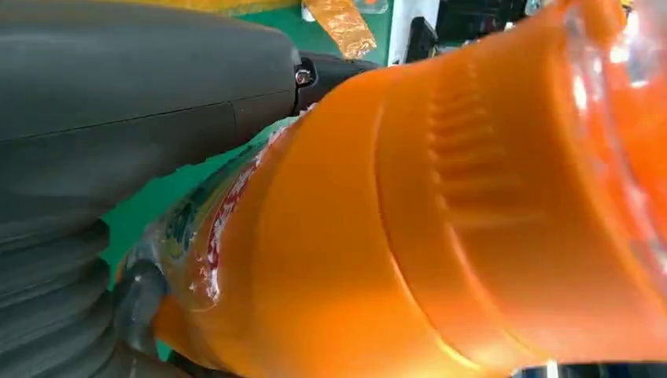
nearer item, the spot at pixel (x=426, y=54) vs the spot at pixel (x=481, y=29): the spot at pixel (x=426, y=54)
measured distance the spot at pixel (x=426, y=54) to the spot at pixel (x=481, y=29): 0.85 m
